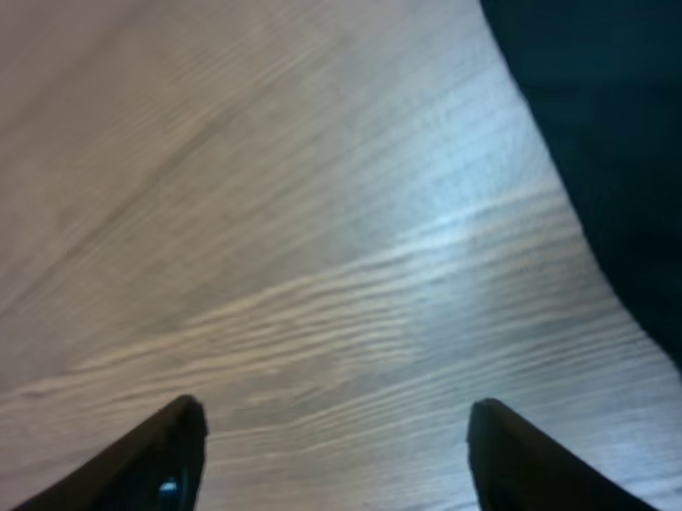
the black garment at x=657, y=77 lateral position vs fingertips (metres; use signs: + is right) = +0.13
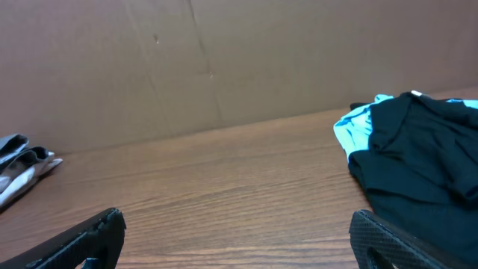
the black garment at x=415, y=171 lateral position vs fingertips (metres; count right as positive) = +0.23
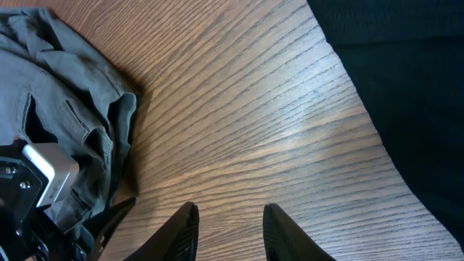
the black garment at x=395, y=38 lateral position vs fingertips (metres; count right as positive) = +0.10
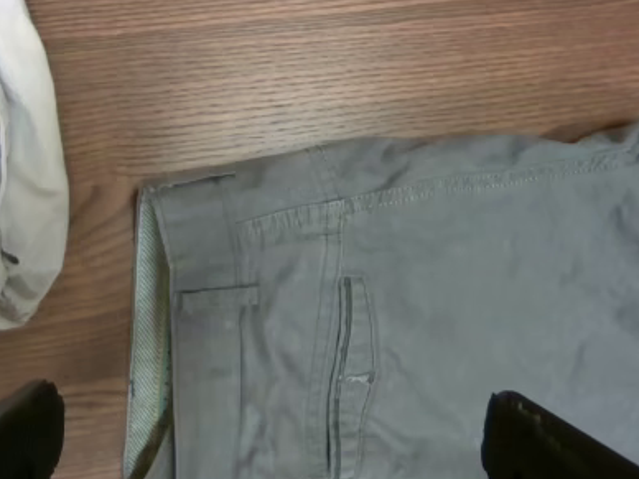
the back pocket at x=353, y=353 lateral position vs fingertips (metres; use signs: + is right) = +0.05
